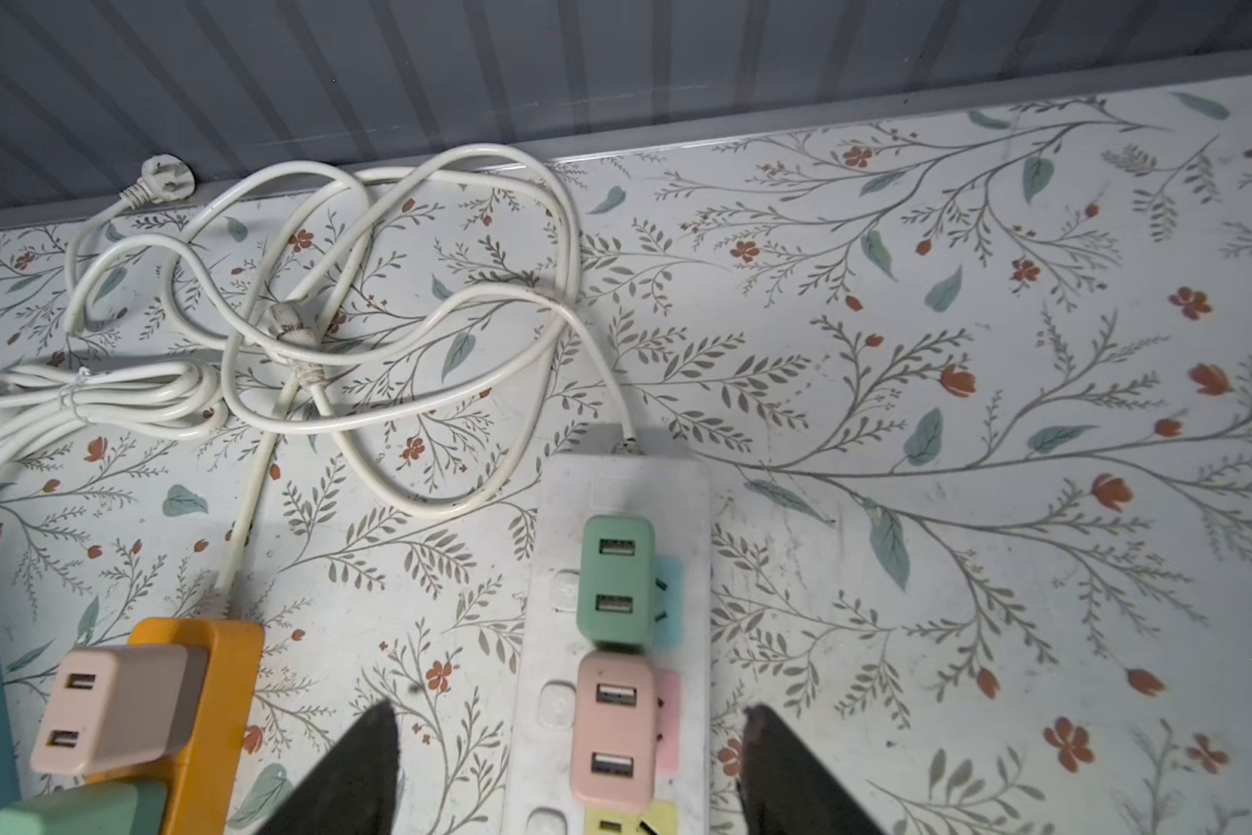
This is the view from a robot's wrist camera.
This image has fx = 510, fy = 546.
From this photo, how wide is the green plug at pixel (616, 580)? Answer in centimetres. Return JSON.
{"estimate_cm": 2.8}

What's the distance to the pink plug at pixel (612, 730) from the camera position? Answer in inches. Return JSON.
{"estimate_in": 6.2}

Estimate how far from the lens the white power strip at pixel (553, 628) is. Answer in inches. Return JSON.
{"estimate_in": 8.5}

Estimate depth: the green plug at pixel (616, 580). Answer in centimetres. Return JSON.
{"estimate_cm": 17.4}

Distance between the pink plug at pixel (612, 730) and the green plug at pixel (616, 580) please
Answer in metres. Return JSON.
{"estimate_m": 0.043}

